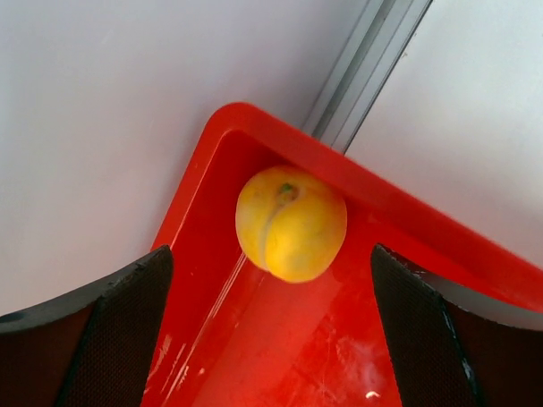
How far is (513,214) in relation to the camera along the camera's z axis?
17.5cm

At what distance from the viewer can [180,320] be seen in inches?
9.17

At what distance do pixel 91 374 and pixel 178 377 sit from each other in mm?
215

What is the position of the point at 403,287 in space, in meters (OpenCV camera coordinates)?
(0.042, 0.027, 0.110)

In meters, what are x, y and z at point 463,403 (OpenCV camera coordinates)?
(0.043, 0.045, 0.077)

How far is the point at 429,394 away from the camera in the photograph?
0.303ft

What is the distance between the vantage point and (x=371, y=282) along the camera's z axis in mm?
208

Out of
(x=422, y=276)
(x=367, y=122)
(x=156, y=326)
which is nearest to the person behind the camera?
(x=422, y=276)

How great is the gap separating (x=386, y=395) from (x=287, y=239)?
0.121 m

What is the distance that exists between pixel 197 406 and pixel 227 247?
0.467 ft

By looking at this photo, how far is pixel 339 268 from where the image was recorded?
21.7 centimetres

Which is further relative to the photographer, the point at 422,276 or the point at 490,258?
the point at 490,258

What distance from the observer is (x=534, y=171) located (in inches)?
6.70

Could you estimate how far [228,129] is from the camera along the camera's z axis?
173mm

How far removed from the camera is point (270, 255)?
0.179 metres

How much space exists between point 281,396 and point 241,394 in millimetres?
33

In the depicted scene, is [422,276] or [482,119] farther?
[482,119]

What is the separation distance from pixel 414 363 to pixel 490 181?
12.1 centimetres

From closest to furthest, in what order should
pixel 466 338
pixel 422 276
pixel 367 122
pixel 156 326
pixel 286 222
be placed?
1. pixel 466 338
2. pixel 422 276
3. pixel 156 326
4. pixel 286 222
5. pixel 367 122

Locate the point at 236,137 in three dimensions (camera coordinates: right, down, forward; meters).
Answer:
(-0.018, -0.034, 0.178)

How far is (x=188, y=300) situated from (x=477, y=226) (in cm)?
17.7

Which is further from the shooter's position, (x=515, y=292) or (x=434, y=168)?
(x=434, y=168)

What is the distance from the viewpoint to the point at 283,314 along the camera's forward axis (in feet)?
0.772
